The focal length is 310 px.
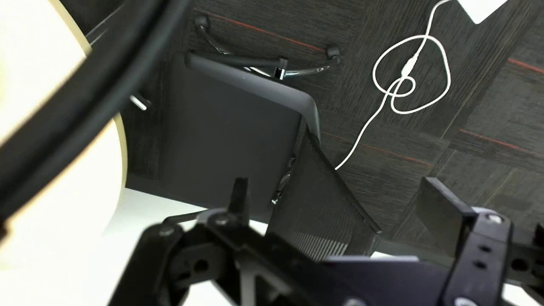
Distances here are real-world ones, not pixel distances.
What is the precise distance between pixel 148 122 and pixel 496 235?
1507 mm

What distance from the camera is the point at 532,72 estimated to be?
1.26m

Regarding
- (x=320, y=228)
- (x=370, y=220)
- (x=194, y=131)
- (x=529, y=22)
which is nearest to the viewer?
(x=370, y=220)

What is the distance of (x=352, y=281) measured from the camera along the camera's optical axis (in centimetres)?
8.6

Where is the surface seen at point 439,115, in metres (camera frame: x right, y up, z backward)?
(0.726, 0.169, -1.375)

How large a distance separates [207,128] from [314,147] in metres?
0.40

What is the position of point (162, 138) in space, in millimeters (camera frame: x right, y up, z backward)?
(-337, 48, -940)

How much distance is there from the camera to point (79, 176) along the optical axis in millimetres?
669

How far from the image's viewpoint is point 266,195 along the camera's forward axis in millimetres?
1036

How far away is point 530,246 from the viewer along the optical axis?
11.1cm

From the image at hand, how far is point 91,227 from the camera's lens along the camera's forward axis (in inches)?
29.17

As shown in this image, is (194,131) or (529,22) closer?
(194,131)

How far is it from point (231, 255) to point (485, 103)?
1.56m

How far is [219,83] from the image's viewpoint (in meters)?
0.84

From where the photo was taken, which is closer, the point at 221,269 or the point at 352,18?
the point at 221,269

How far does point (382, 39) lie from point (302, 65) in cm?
32.1

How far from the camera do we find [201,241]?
4.41 inches

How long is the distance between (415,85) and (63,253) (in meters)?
1.34

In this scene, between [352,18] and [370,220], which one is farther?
[352,18]

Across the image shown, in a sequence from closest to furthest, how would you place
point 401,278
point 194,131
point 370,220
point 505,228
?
1. point 401,278
2. point 505,228
3. point 370,220
4. point 194,131

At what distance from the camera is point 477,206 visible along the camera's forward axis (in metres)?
1.65

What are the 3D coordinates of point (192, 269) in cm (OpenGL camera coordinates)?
(-3.0, -4.2, -11.3)

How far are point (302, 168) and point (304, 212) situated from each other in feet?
0.32
